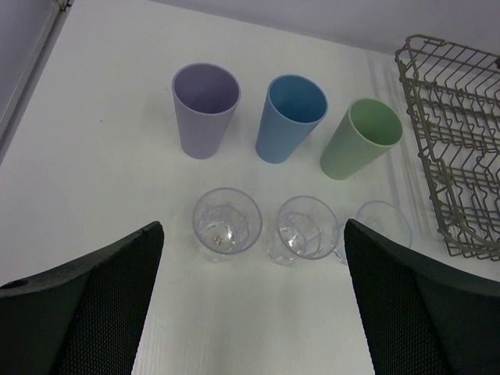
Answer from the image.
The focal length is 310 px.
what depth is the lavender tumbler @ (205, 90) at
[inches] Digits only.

17.1

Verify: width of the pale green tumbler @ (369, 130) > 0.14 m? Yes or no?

No

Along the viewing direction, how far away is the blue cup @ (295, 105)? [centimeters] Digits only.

47.0

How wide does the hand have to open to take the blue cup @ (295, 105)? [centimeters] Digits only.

7.4

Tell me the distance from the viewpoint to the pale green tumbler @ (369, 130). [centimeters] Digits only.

48.7

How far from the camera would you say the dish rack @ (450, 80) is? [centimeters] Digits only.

73.2

